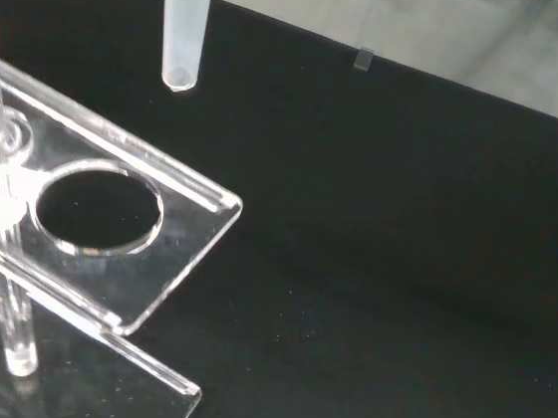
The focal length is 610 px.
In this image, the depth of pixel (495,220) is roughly 0.561 meters.
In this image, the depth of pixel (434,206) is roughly 0.555 meters.
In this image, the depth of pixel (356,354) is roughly 0.427 meters.
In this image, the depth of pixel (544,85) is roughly 1.032 meters.
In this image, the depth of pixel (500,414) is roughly 0.422 meters.
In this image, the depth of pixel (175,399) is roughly 0.373 meters.
